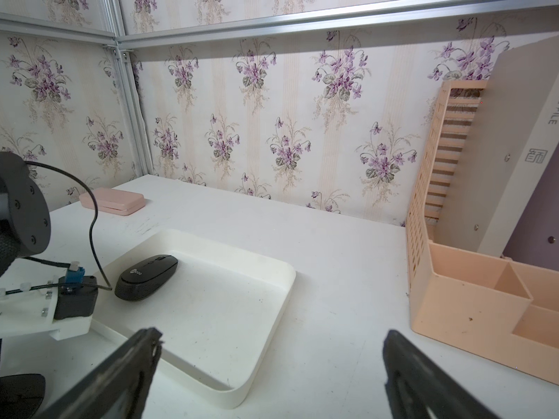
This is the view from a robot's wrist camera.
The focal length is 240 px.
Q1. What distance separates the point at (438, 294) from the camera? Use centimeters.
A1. 28 cm

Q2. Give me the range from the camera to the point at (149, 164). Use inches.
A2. 33 in

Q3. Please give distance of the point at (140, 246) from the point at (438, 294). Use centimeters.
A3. 43 cm

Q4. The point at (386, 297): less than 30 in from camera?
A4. yep

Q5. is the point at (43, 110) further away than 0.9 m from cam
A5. nope

